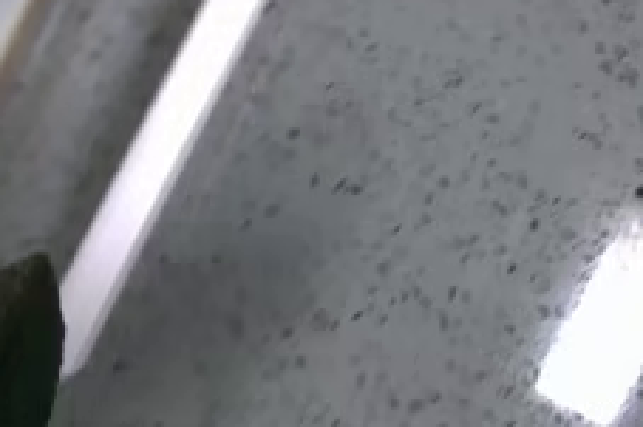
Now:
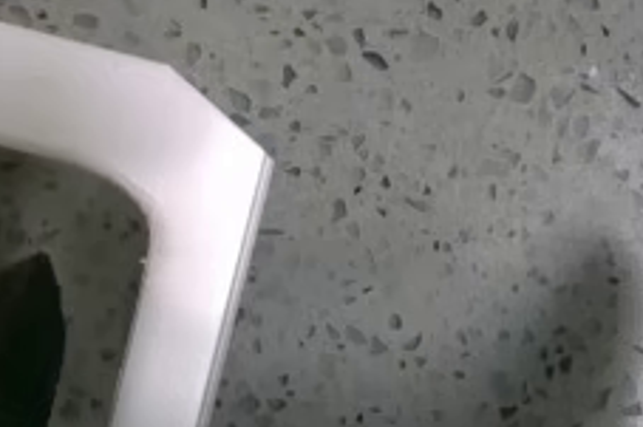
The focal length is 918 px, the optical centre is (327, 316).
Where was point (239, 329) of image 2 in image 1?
[269, 14]
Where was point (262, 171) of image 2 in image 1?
out of view
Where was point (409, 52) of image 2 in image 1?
out of view
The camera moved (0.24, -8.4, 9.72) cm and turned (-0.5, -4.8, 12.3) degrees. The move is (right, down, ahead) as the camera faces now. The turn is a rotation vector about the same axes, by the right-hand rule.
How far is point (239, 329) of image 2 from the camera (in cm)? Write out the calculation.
Match in image 1: (269, 14)
Lens distortion: small
Without the rotation = (269, 14) rotated by (0.5, 4.8, -12.3) degrees = (282, 18)
Disparity in y = 18 - 329 = -311 px
Pixels from centre = 18 - 316 = -298 px
Depth = (focal length · move down - pixels from centre · move ahead) / disparity = (918 · (-8.4) - (-298) · 9.72) / (-311) = (-7711.2 - (-2896.56)) / (-311) = -4814.64 / (-311) = 15.5 cm
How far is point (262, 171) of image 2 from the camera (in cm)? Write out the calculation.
Match in image 1: out of view, so can't triangulate
Depth by eye ≈ 11.2 cm
